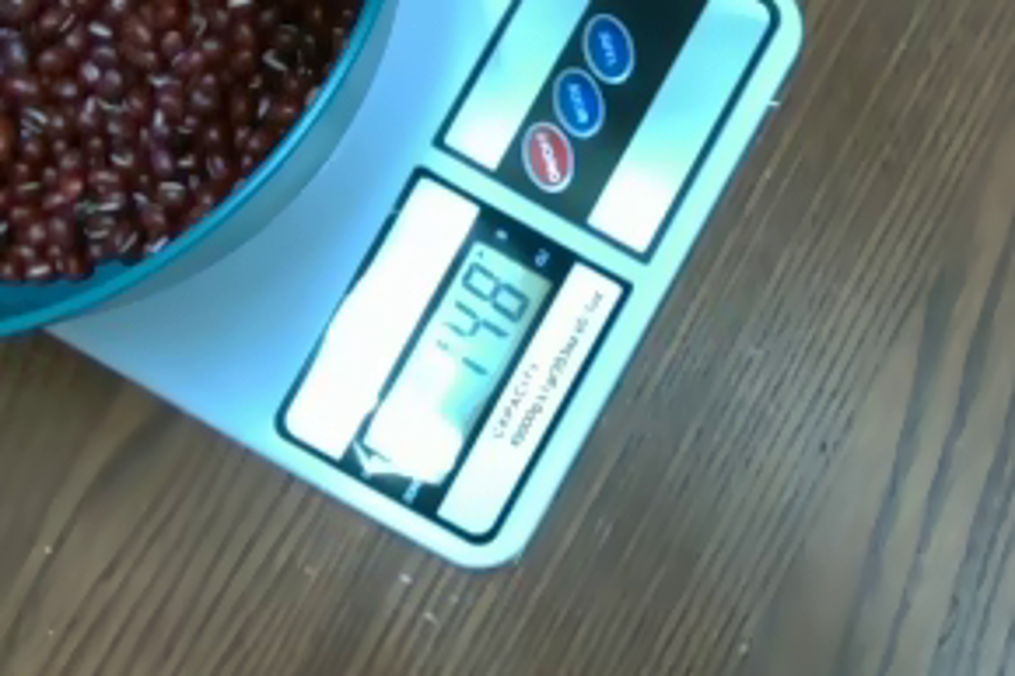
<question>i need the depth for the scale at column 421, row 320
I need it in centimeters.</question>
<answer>25.4 centimeters</answer>
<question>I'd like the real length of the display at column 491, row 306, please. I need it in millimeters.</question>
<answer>54 millimeters</answer>
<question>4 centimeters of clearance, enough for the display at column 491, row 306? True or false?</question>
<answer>true</answer>
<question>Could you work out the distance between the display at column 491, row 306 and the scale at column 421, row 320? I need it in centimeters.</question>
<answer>1.6 centimeters</answer>
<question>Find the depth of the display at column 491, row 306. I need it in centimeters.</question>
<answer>25.4 centimeters</answer>
